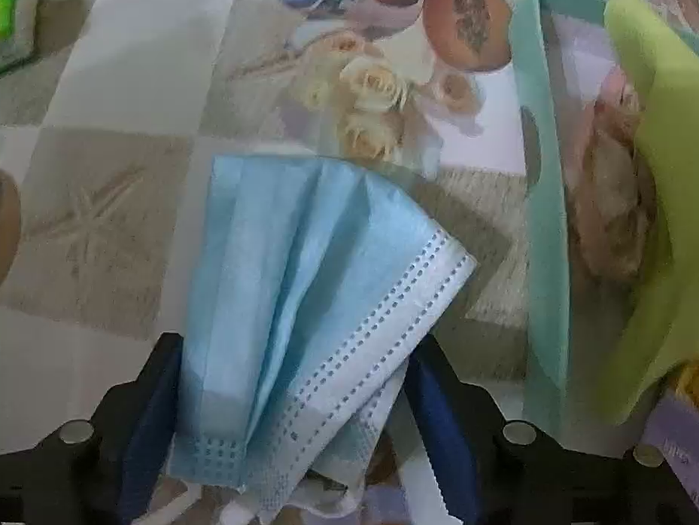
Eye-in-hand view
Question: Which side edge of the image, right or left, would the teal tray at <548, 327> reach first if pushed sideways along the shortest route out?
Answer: right

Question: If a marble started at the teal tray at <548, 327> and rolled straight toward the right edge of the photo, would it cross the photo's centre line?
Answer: no

